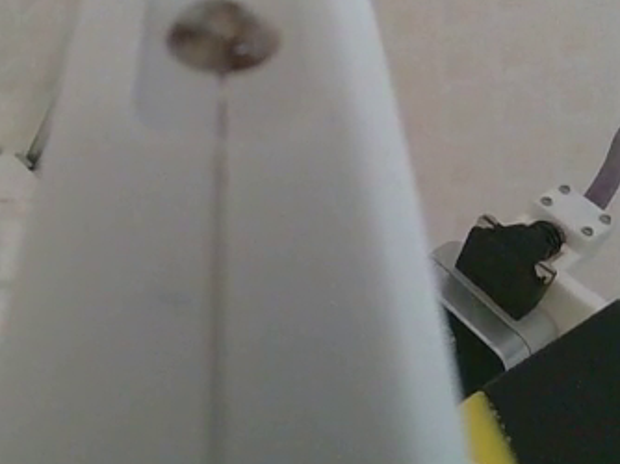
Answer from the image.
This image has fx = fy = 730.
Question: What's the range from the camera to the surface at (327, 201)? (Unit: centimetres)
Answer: 6.1 centimetres

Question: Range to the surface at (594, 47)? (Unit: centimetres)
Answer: 64.2 centimetres

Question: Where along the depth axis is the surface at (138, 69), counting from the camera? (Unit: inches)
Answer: 2.6 inches

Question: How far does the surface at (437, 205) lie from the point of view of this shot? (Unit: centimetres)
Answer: 71.9 centimetres

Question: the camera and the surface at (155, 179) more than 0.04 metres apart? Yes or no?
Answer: yes

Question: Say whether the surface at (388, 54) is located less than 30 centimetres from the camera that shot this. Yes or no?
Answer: no

